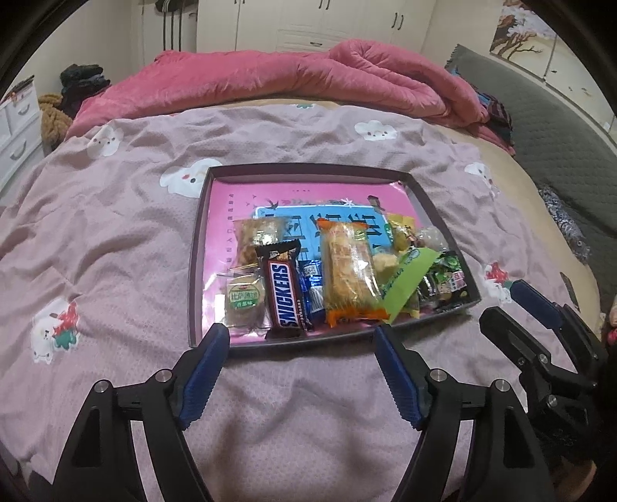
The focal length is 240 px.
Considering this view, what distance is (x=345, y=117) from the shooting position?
42.7cm

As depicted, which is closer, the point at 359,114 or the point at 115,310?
the point at 115,310

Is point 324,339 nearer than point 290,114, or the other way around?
point 324,339

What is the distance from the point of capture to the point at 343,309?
0.578 ft

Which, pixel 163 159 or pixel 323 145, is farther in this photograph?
pixel 323 145

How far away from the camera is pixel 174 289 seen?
206 mm

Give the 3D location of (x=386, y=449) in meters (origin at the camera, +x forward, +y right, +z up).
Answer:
(0.149, 0.070, -0.158)

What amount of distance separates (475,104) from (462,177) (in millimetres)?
773

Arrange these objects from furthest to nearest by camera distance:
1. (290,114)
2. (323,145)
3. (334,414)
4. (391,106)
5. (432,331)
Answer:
1. (391,106)
2. (290,114)
3. (323,145)
4. (432,331)
5. (334,414)

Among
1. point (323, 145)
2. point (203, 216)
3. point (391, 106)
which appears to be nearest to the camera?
point (203, 216)

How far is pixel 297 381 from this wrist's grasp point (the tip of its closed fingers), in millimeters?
60

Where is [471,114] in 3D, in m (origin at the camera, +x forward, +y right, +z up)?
(0.733, 0.778, 0.699)

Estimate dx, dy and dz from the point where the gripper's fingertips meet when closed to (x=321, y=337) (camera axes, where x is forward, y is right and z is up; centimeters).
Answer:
(4.6, 1.3, -2.1)

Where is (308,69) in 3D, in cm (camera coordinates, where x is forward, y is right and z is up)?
(50.9, 1.3, 55.4)

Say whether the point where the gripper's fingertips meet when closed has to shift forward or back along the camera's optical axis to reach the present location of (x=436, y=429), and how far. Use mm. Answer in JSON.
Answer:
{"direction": "back", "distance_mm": 82}

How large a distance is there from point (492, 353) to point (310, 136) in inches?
16.43

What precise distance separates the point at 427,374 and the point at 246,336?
0.509 feet

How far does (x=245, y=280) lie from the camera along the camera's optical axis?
0.202 meters

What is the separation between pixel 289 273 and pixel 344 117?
0.401m

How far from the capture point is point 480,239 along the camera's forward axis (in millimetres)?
315

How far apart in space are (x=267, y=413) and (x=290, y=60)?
2.551ft

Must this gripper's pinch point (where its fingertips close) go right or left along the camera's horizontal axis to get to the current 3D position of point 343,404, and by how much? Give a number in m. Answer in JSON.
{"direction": "right", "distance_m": 0.032}

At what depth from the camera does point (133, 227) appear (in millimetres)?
221

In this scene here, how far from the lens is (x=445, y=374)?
70 millimetres

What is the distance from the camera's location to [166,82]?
0.429 metres

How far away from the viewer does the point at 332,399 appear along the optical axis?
0.548 ft

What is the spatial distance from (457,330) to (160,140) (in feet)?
1.693
